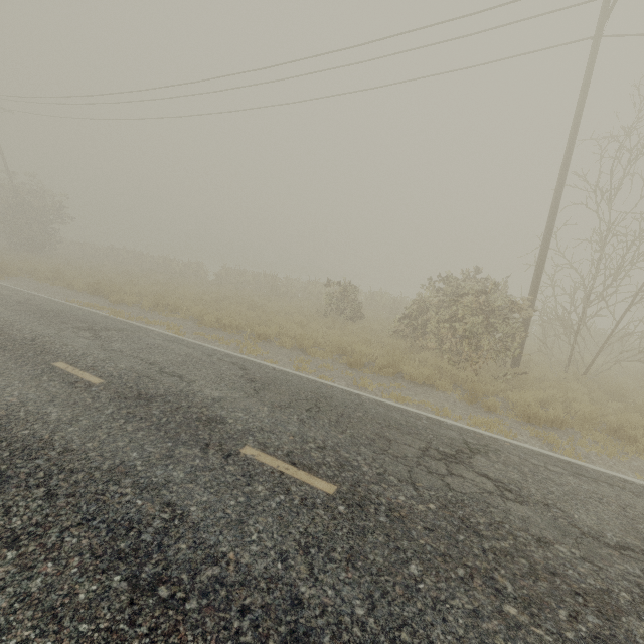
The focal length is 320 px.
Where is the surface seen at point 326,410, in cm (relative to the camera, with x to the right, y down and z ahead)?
(9, 177, 649)

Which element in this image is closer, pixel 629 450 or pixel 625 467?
pixel 625 467

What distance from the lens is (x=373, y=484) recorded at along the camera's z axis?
4.40m

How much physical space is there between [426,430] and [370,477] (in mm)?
2206

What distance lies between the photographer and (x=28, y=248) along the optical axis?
93.4 ft

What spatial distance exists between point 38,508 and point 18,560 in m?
0.62

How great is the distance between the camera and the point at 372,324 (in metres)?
15.8

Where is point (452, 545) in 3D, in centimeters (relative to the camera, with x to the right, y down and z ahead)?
(144, 248, 357)

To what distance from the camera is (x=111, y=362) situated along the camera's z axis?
7234 mm

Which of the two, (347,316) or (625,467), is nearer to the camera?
(625,467)

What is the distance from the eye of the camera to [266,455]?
4.70m

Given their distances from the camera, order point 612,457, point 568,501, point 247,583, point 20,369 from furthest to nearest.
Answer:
point 612,457 > point 20,369 > point 568,501 > point 247,583

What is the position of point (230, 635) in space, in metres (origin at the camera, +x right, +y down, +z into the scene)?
(-0.71, 2.43, 2.50)

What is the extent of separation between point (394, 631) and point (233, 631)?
131 cm

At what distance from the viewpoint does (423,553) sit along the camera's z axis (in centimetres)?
342

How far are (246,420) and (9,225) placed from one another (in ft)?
109

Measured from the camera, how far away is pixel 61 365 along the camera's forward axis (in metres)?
6.71

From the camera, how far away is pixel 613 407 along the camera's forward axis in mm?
9359

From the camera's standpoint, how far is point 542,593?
316 centimetres

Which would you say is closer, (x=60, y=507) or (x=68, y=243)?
(x=60, y=507)

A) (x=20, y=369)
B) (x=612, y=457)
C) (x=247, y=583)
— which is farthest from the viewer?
(x=612, y=457)

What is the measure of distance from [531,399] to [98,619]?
882cm

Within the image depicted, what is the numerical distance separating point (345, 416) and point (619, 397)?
381 inches
